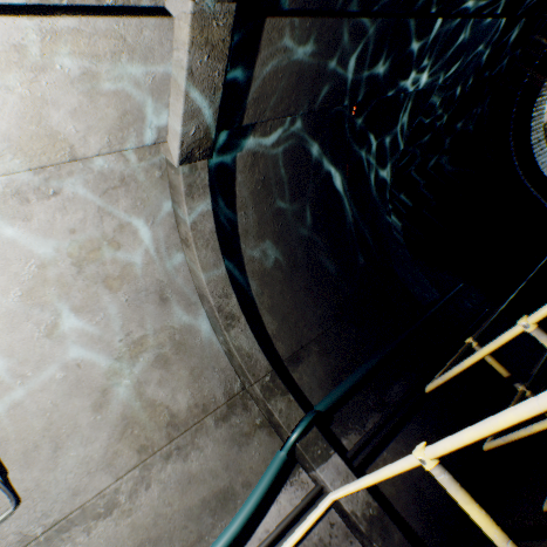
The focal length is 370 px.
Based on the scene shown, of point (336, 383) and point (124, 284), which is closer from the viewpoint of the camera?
point (124, 284)

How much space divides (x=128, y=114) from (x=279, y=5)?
139 cm

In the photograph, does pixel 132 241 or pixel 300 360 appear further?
pixel 300 360

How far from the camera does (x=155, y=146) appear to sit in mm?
2935

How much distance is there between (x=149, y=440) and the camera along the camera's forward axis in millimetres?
3071

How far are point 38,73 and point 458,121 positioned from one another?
688cm

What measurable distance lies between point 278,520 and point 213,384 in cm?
128

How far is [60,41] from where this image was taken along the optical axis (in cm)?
196

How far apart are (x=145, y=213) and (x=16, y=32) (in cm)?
147

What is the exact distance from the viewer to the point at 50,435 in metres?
2.74

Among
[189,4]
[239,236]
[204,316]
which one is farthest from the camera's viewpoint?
[239,236]

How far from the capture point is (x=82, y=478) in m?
2.76

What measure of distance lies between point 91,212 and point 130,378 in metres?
1.40

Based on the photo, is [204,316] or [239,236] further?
[239,236]

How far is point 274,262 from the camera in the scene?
4204 millimetres

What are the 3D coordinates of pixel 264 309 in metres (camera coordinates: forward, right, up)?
(4.04, -0.11, -0.40)

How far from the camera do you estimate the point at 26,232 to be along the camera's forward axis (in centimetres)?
255

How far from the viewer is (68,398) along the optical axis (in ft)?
9.36

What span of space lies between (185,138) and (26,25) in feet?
3.64

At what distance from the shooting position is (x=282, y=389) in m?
3.55

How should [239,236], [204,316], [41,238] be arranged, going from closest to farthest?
[41,238]
[204,316]
[239,236]

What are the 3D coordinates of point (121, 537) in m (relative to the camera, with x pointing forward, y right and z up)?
(2.68, -1.14, -1.98)

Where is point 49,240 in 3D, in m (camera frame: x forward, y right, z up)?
(2.67, -1.61, 0.23)
